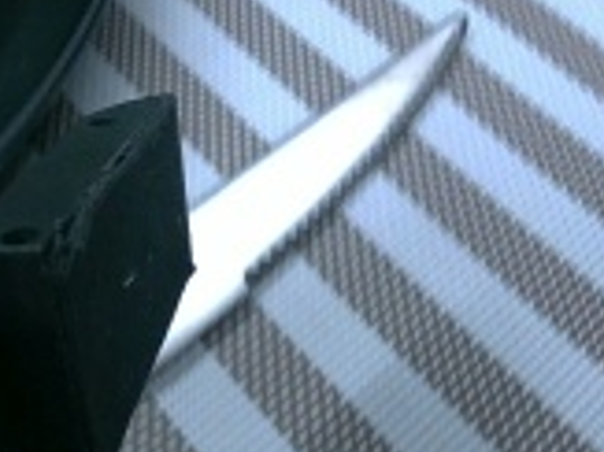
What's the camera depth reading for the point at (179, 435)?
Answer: 13.4 cm
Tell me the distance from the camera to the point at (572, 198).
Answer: 14.8 cm
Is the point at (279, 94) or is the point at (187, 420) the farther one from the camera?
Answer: the point at (279, 94)
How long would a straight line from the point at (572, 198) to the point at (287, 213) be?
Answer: 5.4 cm
